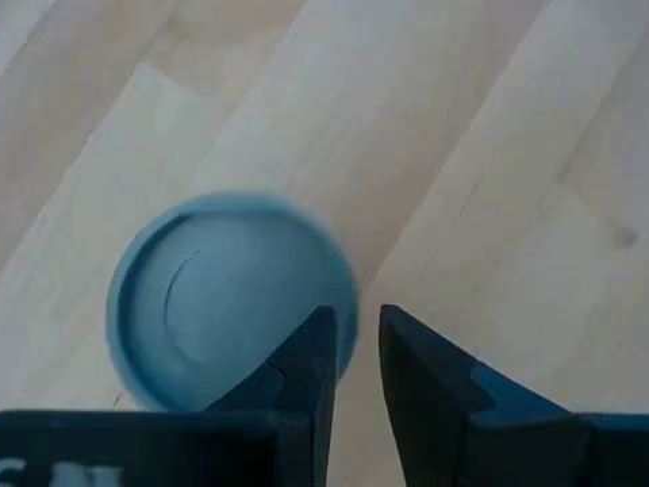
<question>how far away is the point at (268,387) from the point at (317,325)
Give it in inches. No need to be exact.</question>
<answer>1 inch</answer>
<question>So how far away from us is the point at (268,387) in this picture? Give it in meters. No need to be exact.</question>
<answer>It's about 0.06 meters away.</answer>
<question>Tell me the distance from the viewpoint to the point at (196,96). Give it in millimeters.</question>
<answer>It's roughly 195 millimeters from the lens.</answer>
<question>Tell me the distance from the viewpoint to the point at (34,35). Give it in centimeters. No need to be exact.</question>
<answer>Somewhere near 19 centimeters.</answer>
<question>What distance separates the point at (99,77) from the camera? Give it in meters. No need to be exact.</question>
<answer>I'd say 0.19 meters.</answer>
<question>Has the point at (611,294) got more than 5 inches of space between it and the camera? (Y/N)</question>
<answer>Y</answer>
